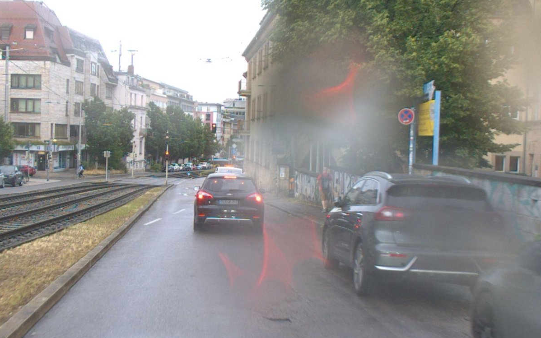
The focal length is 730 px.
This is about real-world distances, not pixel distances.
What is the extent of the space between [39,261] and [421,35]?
20785mm

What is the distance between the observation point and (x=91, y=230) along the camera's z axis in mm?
15608

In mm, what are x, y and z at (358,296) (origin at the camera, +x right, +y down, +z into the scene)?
(1092, 1505, 9084)

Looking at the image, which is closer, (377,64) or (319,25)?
(377,64)

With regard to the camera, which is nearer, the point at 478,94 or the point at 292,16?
the point at 478,94

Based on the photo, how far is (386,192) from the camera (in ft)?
29.3

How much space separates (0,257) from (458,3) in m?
20.3

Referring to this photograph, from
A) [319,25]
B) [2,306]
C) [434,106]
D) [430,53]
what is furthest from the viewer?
[319,25]

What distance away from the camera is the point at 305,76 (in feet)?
80.3

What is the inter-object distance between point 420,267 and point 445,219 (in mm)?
642

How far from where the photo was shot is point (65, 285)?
341 inches

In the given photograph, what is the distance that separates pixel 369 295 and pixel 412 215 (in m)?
1.07

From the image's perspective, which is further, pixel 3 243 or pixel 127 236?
pixel 127 236

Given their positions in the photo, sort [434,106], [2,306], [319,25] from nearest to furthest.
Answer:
[2,306] < [434,106] < [319,25]

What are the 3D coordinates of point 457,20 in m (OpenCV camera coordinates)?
(6.51, -4.93, 25.78)

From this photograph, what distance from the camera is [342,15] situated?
2353 cm

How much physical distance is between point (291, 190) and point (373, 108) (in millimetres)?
24116

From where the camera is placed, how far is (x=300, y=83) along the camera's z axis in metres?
24.8

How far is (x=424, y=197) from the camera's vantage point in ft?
29.2

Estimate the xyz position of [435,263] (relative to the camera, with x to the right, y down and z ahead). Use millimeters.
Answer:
(1976, 1083, 8858)

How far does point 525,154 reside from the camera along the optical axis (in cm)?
5023

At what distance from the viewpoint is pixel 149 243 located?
15151mm

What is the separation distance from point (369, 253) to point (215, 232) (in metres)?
9.58
